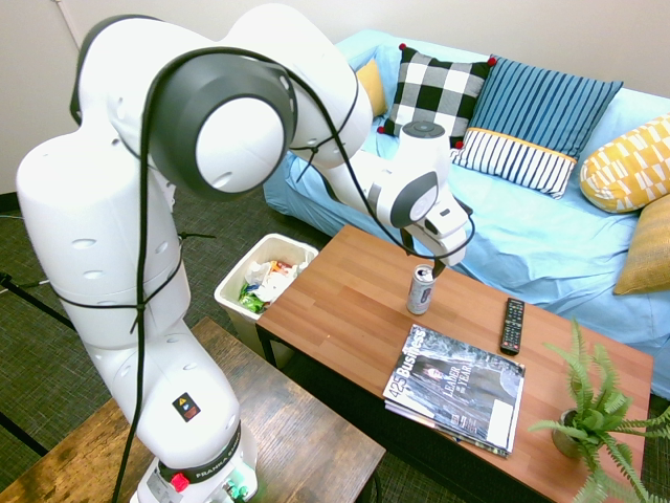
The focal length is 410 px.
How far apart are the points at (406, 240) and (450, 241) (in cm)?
17.6
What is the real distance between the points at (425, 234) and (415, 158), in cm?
20.1
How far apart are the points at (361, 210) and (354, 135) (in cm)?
24.6
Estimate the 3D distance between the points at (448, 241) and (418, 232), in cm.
9.6
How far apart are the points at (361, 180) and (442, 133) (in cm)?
14.4
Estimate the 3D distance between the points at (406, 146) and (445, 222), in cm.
15.9
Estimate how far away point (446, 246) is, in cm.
74.2
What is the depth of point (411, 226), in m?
0.83
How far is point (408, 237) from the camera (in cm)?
89.5
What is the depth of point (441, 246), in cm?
77.2
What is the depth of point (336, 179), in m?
0.68
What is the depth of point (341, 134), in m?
0.44
